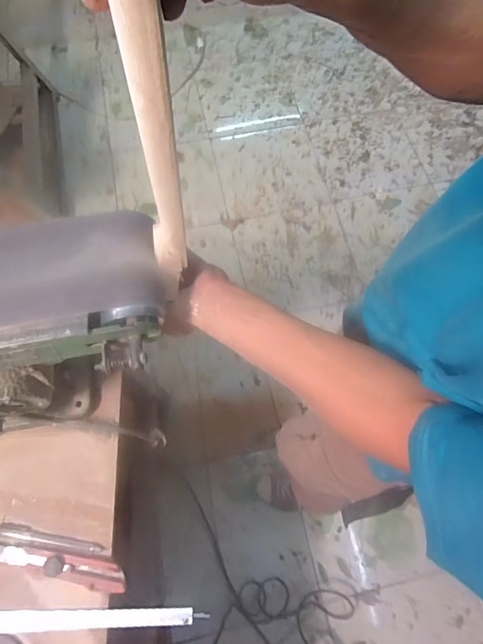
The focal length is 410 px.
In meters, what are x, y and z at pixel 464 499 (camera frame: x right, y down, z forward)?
(0.146, 0.115, 0.281)

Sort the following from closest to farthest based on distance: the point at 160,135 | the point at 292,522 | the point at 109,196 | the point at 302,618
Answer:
1. the point at 160,135
2. the point at 302,618
3. the point at 292,522
4. the point at 109,196

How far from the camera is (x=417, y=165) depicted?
156.9 centimetres

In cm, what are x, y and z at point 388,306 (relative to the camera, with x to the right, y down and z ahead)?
(14.3, -1.7, 40.3)

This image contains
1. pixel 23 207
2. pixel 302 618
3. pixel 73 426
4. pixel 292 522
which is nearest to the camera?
pixel 73 426

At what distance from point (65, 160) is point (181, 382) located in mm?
877

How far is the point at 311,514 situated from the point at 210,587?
32.0cm

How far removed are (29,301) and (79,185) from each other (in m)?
1.247

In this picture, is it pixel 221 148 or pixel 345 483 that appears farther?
pixel 221 148

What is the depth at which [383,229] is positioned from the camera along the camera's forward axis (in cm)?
148.2

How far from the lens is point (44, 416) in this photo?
56.4 cm

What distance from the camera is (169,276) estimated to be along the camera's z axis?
0.408 meters

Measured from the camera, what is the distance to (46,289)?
0.364 metres

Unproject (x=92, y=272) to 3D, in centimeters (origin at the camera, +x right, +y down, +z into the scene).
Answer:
(-13.2, -4.5, 36.5)

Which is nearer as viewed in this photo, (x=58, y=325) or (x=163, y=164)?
(x=163, y=164)

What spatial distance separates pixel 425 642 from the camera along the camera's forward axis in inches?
44.08

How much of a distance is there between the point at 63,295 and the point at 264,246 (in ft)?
3.787

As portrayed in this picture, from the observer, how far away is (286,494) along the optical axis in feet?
3.836

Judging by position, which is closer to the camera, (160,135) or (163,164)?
(160,135)

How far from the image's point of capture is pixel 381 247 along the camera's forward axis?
57.37 inches

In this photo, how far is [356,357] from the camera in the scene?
384 millimetres

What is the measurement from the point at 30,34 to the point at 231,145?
1.236 meters

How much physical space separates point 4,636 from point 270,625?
0.762 metres
